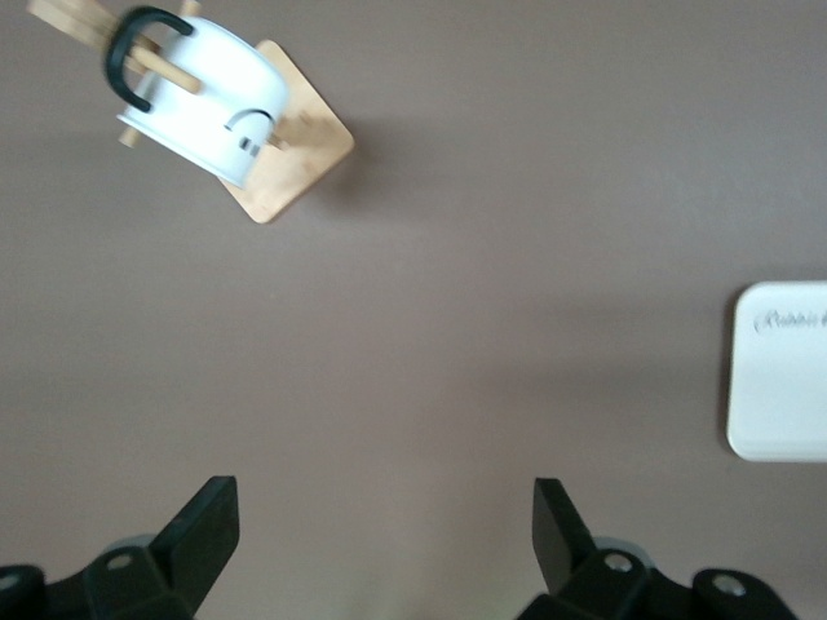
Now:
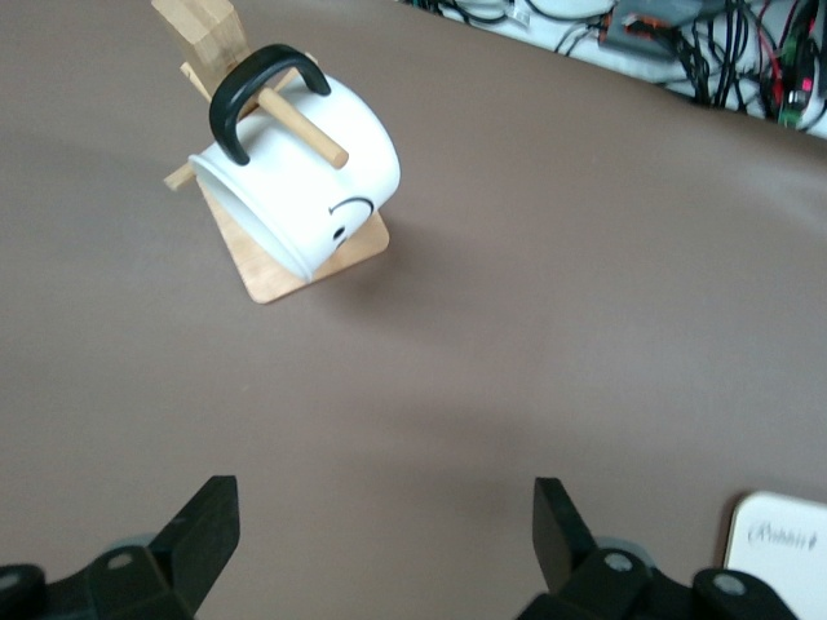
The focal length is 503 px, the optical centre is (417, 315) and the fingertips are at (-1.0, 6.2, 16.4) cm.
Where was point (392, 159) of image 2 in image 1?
[266, 70]
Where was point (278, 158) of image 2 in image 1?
[173, 99]
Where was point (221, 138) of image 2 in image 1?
[122, 97]
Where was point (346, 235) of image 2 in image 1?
[257, 144]
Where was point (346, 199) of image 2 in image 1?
[235, 115]
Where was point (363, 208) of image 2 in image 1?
[259, 118]
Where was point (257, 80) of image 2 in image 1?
[124, 43]
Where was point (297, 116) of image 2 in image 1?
[161, 62]
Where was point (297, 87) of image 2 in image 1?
[173, 35]
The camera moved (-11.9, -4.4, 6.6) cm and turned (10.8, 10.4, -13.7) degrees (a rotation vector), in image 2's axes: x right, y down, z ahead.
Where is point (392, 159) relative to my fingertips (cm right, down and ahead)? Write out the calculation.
Same point in image 1: (266, 70)
Lens distortion: small
With the camera's turn undone = (266, 70) rotated by (-10.8, -10.4, 13.7) degrees = (229, 129)
Shift in x = 229 - 392 = -163 px
Pixels from centre = 229 - 417 = -188 px
Depth = (focal length × move right - pixels from centre × move ahead) / shift = (503 × (-11.9) - (-188) × 6.6) / (-163) = (-5985.7 - (-1240.8)) / (-163) = -4744.9 / (-163) = 29.1 cm
Right of the camera = (x - centre x) × depth / focal length = (392 - 417) × 29.1 / 503 = -1.4 cm
Down from the camera = (y - centre y) × depth / focal length = (159 - 315) × 29.1 / 503 = -9.0 cm
Offset = (right, down, depth) - fingertips = (-1.4, -9.0, 29.1) - (-1.0, 6.2, 16.4) = (-0.4, -15.2, 12.7) cm
If I closed now, would that point be between the fingertips? no
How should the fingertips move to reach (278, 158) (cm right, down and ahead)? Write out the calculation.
Same point in image 1: (173, 99)
Lens distortion: small
With the camera's turn undone = (173, 99) rotated by (-10.8, -10.4, 13.7) degrees = (124, 126)
Shift in x = 124 - 278 = -154 px
Pixels from centre = 124 - 417 = -293 px
Depth = (focal length × move right - pixels from centre × move ahead) / shift = (503 × (-11.9) - (-293) × 6.6) / (-154) = (-5985.7 - (-1933.8)) / (-154) = -4051.9 / (-154) = 26.3 cm
Right of the camera = (x - centre x) × depth / focal length = (278 - 417) × 26.3 / 503 = -7.3 cm
Down from the camera = (y - centre y) × depth / focal length = (158 - 315) × 26.3 / 503 = -8.2 cm
Offset = (right, down, depth) - fingertips = (-7.3, -8.2, 26.3) - (-1.0, 6.2, 16.4) = (-6.3, -14.4, 9.9) cm
If I closed now, would that point be between the fingertips? no
